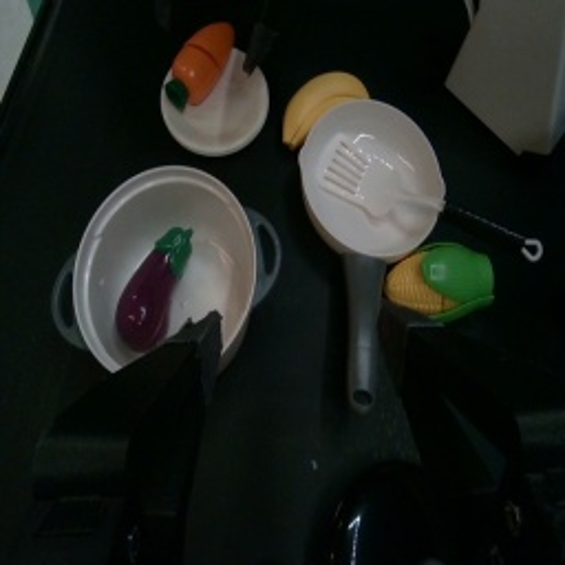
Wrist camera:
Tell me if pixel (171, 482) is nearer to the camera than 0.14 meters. yes
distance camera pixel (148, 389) Maybe 0.087 meters.
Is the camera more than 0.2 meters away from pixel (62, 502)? no
